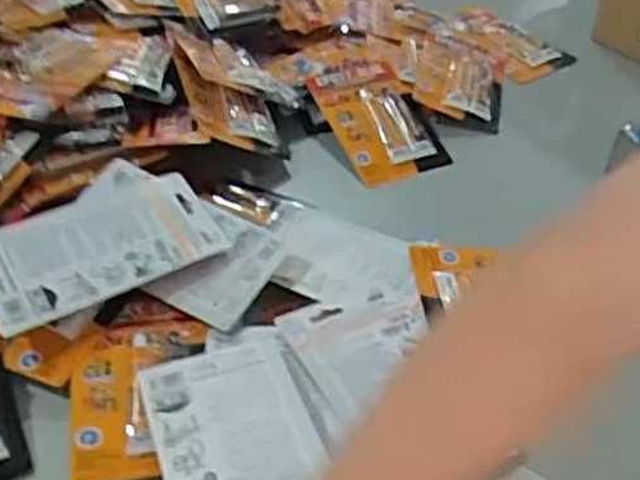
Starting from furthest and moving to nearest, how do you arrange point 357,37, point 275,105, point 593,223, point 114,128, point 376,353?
point 357,37 → point 275,105 → point 114,128 → point 376,353 → point 593,223

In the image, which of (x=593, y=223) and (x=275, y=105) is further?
(x=275, y=105)

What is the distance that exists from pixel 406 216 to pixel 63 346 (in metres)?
0.345

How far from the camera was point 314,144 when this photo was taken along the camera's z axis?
89.7cm

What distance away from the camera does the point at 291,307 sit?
2.285 ft

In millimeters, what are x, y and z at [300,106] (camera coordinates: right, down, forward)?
(-22, -147, 916)

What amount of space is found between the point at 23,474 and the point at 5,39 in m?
0.526

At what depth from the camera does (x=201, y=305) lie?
684mm

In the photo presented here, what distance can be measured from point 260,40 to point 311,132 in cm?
17.4

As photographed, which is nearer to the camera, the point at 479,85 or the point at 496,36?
the point at 479,85

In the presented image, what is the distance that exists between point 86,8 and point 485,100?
467 mm

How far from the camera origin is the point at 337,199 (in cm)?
82.2

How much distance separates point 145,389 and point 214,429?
68 mm

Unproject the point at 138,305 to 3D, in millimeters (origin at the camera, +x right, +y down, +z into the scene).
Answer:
(-150, 54, 685)

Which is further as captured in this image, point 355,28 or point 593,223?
point 355,28

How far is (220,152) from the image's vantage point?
2.712 feet

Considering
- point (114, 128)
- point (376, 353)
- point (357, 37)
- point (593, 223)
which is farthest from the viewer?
point (357, 37)

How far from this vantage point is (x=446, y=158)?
0.888 m

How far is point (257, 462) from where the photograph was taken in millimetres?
557

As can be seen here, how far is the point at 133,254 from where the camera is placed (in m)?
0.693

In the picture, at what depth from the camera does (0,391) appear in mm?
636

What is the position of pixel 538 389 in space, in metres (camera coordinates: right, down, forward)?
(0.103, 0.071, 0.379)

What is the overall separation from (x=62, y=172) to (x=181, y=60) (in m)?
0.197
